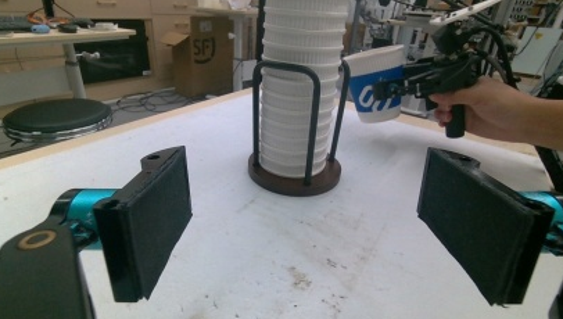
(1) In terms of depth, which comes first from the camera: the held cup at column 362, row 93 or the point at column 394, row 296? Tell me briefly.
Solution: The point at column 394, row 296, by the look of it.
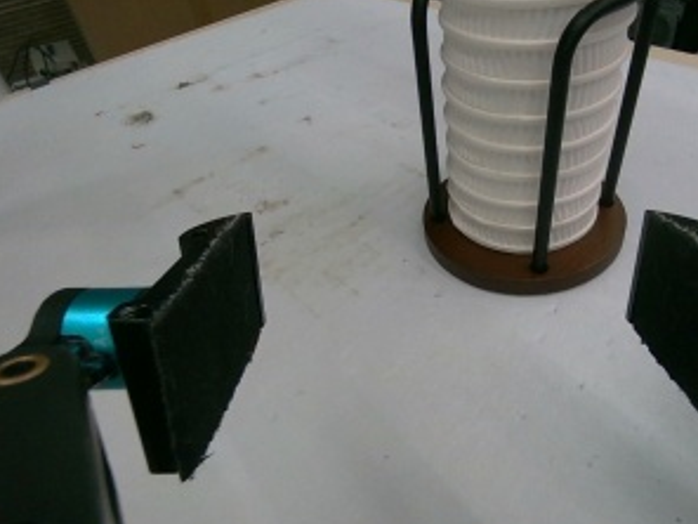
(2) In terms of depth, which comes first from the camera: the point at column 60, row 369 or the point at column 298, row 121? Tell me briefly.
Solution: The point at column 60, row 369, by the look of it.
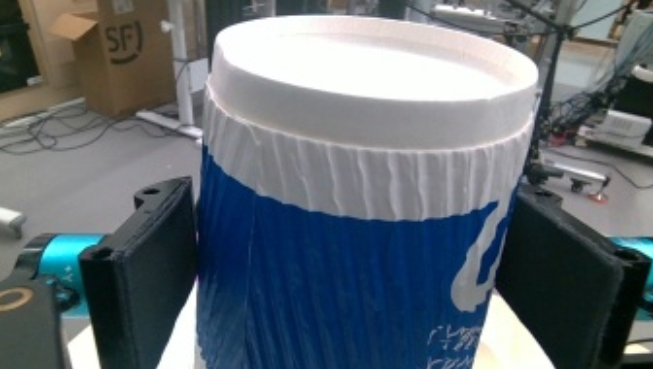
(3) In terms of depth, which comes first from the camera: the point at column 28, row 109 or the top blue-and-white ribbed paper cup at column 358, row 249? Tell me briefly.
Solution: The top blue-and-white ribbed paper cup at column 358, row 249, by the look of it.
